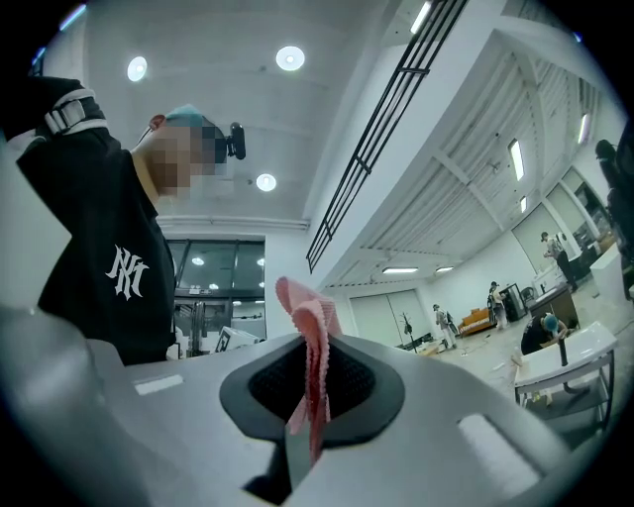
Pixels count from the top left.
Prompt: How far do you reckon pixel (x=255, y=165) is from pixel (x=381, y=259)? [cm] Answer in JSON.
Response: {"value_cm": 382.2}

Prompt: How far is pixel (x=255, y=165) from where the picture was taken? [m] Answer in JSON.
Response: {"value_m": 3.337}

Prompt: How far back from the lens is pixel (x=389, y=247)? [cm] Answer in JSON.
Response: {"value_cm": 297.4}

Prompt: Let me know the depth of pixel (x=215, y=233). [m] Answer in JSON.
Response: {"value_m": 3.700}

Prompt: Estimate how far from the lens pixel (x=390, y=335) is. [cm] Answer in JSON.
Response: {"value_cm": 418.1}

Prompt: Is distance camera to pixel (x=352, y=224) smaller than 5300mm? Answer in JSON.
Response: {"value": true}

